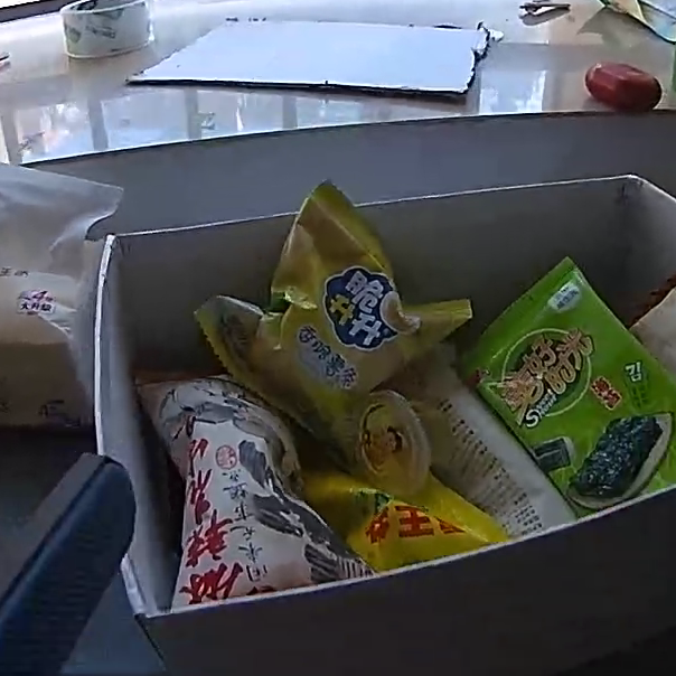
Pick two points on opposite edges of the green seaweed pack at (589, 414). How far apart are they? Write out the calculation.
Real span ≈ 6.9 cm
Edges: (537, 464), (652, 356)
Span in the image = √((652 − 537)² + (464 − 356)²) = 158 px
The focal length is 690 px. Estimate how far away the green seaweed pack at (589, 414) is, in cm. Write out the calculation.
Depth = focal length × real span ÷ span in the image = 690 × 6.9 ÷ 158 = 30.1 cm
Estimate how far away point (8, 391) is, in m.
0.324
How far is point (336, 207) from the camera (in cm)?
32.5
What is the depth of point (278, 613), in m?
0.158
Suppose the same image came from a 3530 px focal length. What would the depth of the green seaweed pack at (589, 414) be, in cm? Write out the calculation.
Depth = focal length × real span ÷ span in the image = 3530 × 6.9 ÷ 158 = 154.2 cm
